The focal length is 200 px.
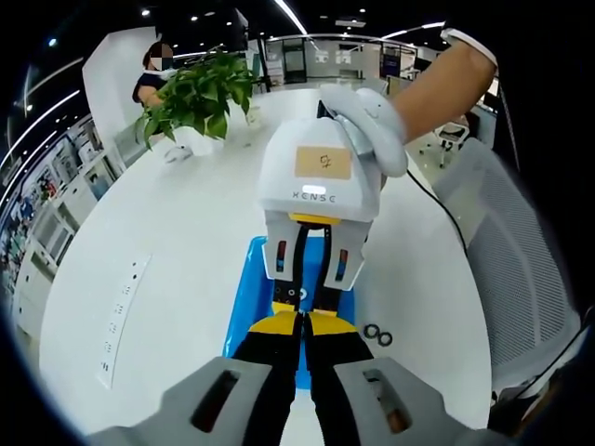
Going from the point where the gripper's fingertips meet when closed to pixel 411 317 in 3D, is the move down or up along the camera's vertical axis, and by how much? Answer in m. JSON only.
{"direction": "down", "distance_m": 0.060}

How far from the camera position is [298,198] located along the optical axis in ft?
0.287

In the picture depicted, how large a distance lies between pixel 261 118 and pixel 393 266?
0.815m

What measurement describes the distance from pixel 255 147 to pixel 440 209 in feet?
1.708

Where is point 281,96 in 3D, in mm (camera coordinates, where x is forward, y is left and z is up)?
(1187, 143, 911)

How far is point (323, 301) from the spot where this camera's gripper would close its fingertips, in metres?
0.045

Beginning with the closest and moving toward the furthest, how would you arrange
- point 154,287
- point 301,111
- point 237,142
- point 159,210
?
point 154,287, point 159,210, point 237,142, point 301,111

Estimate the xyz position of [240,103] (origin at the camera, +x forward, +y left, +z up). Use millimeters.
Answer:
(472, 176, 347)

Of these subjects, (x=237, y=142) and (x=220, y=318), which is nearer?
(x=220, y=318)

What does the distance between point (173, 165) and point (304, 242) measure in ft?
2.062

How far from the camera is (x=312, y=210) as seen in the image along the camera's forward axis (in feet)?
0.299

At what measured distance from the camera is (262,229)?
32.3 cm

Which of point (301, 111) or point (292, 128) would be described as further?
point (301, 111)

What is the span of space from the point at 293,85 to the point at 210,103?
209.49 inches

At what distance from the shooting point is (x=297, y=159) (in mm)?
88

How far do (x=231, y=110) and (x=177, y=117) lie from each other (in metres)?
0.785

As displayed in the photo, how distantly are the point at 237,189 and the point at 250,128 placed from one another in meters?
0.407

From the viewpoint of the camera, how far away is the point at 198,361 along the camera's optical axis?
175 millimetres

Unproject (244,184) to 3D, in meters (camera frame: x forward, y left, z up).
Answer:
(0.418, 0.127, 0.087)

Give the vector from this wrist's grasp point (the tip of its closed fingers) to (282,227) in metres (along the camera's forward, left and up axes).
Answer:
(0.042, 0.019, 0.056)

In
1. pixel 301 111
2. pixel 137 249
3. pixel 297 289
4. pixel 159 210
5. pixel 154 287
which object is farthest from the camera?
pixel 301 111

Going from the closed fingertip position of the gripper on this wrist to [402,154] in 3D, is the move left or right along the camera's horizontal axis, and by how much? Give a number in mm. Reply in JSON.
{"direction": "right", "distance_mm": 46}

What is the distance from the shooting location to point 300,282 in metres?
0.168

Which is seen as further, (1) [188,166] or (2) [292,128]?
(1) [188,166]

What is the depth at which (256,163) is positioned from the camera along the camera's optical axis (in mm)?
483

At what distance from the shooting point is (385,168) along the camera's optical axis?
9.3cm

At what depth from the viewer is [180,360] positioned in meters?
0.172
